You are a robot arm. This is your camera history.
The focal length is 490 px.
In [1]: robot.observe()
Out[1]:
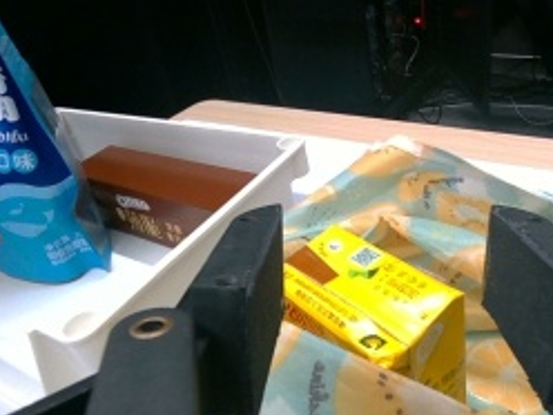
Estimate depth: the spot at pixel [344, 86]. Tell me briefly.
I'd say 1660 mm.
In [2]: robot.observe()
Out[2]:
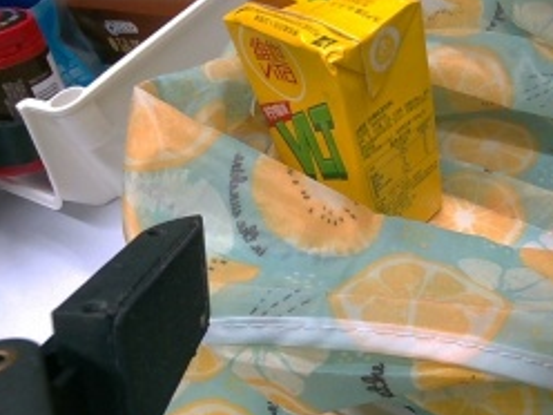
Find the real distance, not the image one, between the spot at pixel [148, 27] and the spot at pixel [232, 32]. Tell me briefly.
Close to 205 mm.
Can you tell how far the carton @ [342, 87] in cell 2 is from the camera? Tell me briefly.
Approximately 151 mm.
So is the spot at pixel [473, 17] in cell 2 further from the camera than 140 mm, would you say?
yes
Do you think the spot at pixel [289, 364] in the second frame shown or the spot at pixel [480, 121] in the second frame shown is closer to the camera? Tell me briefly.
Pretty sure it's the spot at pixel [289, 364] in the second frame shown.
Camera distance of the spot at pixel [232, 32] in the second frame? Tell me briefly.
Roughly 186 mm from the viewpoint.
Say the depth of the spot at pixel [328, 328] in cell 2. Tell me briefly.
114 mm from the camera.
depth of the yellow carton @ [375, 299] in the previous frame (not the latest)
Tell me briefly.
The yellow carton @ [375, 299] in the previous frame (not the latest) sits about 158 mm away.
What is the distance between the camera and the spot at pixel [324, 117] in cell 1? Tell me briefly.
Somewhere near 579 mm.
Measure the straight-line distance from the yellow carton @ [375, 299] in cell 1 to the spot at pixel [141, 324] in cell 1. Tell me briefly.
Looks like 102 mm.
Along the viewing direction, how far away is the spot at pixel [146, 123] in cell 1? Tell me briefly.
It's 421 mm away.
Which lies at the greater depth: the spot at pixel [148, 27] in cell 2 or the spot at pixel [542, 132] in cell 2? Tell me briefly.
The spot at pixel [148, 27] in cell 2 is further.
